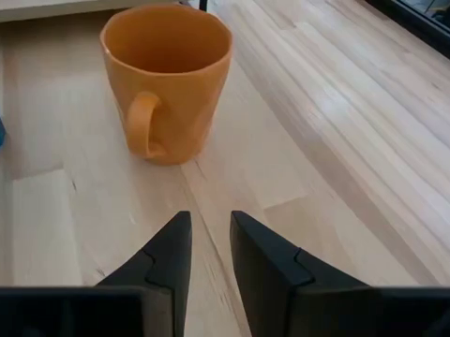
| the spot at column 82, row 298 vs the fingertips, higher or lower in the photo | Lower. |
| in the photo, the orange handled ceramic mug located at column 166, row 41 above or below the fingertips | Above. |
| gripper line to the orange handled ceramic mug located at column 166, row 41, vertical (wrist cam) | 0.067 m up. |
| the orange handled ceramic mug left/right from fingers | 0.026 m to the left. |
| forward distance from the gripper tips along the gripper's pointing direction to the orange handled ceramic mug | 0.160 m. |
